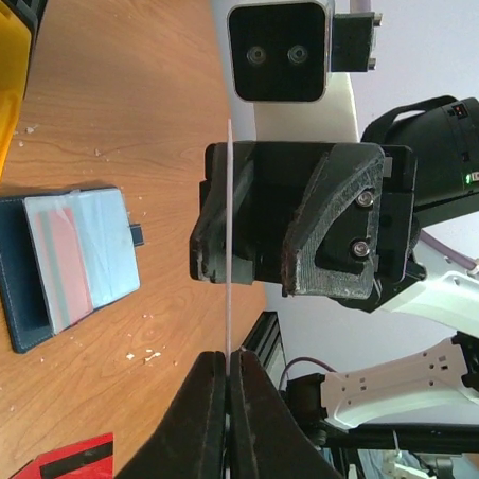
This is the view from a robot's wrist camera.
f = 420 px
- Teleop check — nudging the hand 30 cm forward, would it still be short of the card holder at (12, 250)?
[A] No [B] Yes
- [A] No
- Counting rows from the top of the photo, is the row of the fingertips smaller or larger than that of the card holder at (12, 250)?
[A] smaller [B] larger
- [B] larger
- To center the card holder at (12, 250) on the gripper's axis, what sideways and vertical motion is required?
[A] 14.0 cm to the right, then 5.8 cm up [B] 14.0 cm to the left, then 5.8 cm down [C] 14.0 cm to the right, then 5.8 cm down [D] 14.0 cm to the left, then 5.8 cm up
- [B] 14.0 cm to the left, then 5.8 cm down
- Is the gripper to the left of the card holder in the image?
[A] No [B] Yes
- [A] No
